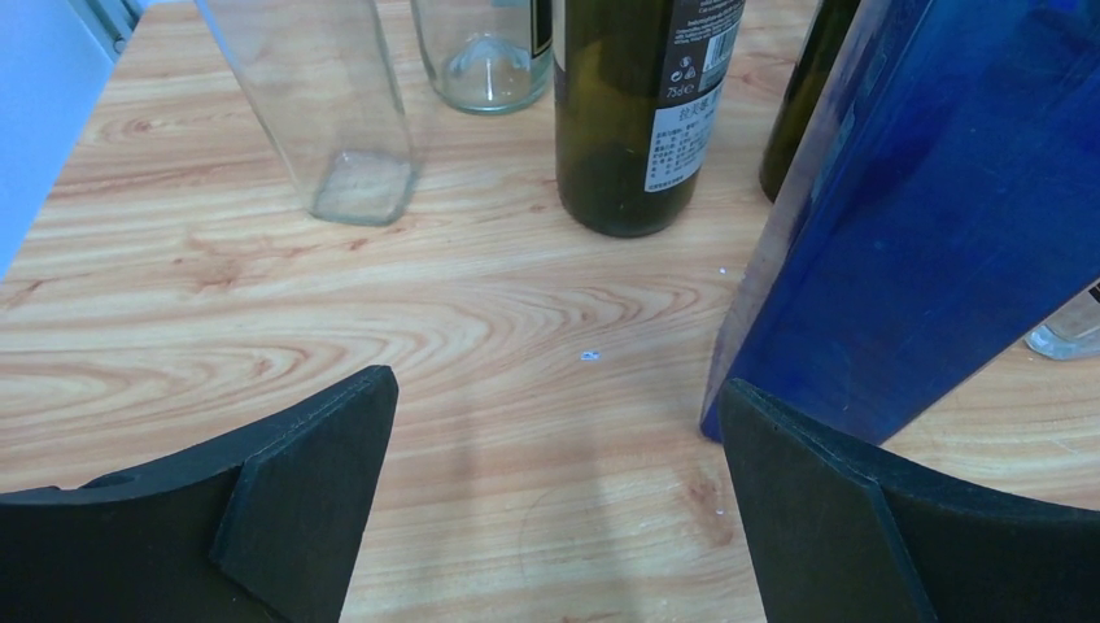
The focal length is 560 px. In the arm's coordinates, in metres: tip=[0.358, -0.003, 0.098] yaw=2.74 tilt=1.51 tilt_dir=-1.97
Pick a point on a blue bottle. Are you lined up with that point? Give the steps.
Blue bottle: pixel (908, 195)
Going straight down, the gripper lands at: (565, 496)
Error right in the picture ≈ 0.074 m
Error up in the picture ≈ 0.015 m
Picture right, in the arm's axes = (cos(yaw), sin(yaw)) = (cos(2.74), sin(2.74)) = (-0.920, 0.391)
Picture up, in the arm's axes = (-sin(yaw), cos(yaw)) = (-0.391, -0.920)
Move = error right · picture right + error up · picture up = 0.074 · (-0.920, 0.391) + 0.015 · (-0.391, -0.920) = (-0.074, 0.015) m
New position = tip + move = (0.358, -0.003) + (-0.074, 0.015) = (0.284, 0.012) m
Distance to move = √((-0.074)² + 0.015²) = 0.076 m
Lined up (within 0.02 m)? 0.076 ≥ 0.02, so no
